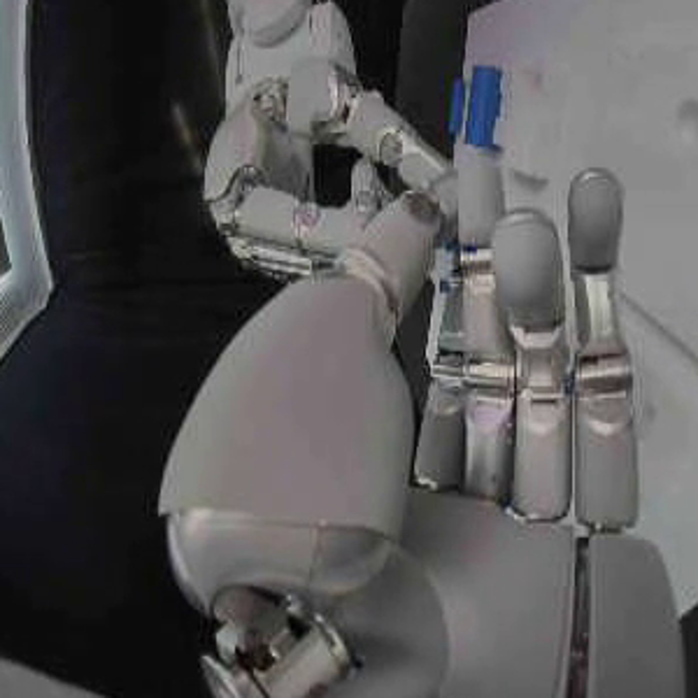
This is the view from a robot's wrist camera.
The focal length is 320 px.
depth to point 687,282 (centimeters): 8.2
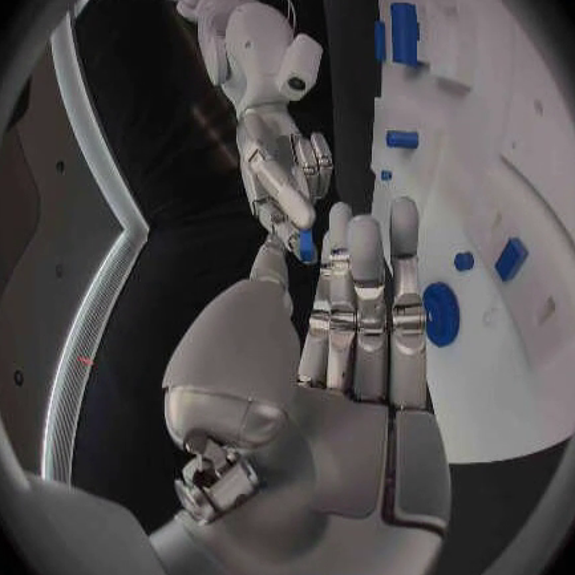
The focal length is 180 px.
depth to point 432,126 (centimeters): 11.7
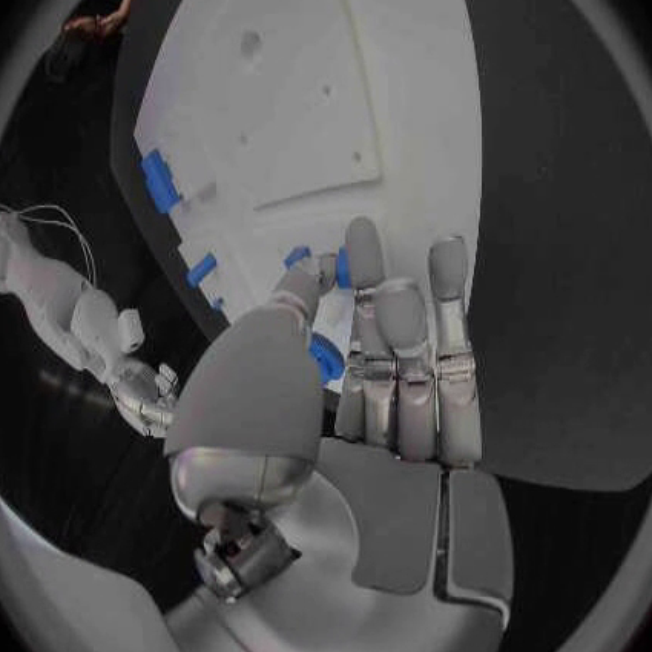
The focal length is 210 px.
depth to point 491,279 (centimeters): 10.1
